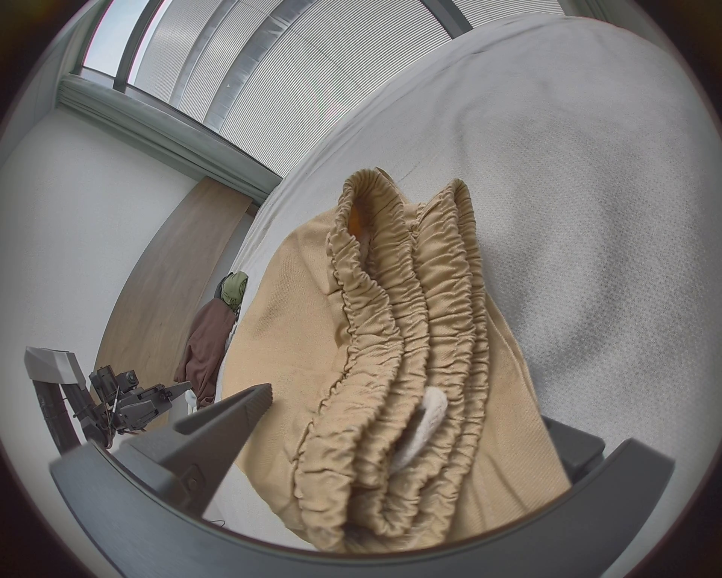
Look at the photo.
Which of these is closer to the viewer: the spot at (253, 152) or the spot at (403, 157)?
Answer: the spot at (403, 157)
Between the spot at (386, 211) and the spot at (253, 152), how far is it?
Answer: 56.9 inches
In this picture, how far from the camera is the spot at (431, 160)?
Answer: 5.6 inches
